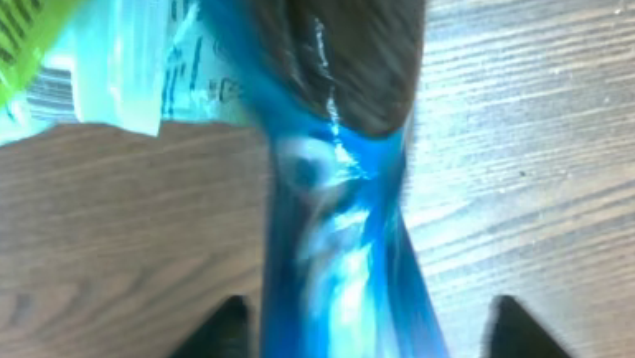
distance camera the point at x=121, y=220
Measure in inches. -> 9.4
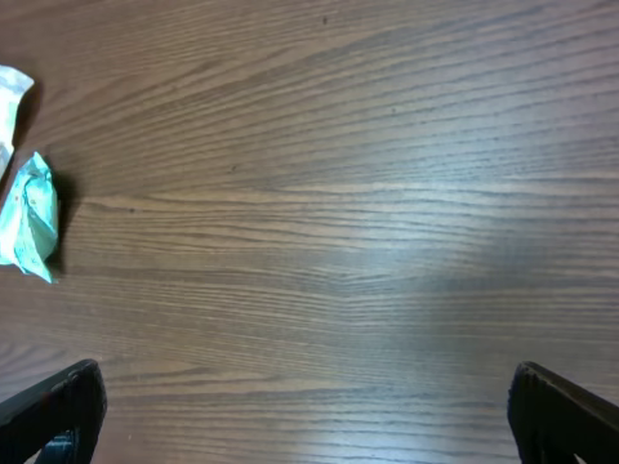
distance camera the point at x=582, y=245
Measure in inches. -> 11.3
